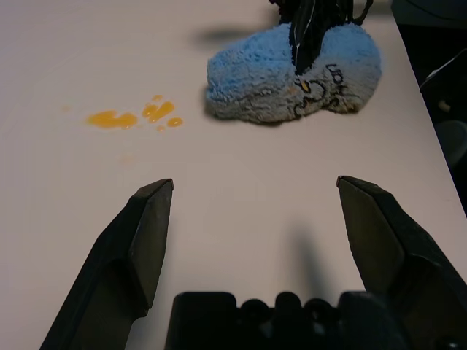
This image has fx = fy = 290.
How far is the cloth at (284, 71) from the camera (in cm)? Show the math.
Physical size: about 14.1 cm
Opposite edges: (208, 81), (380, 60)
Size in pixels = sqrt((380 - 208)^2 + (81 - 60)^2) = 173 px
Depth = focal length * physical size / size in pixels = 290 * 14.1 / 173 = 23.6 cm
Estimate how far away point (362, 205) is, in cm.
10.3
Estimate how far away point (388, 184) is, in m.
0.195
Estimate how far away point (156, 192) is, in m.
0.102
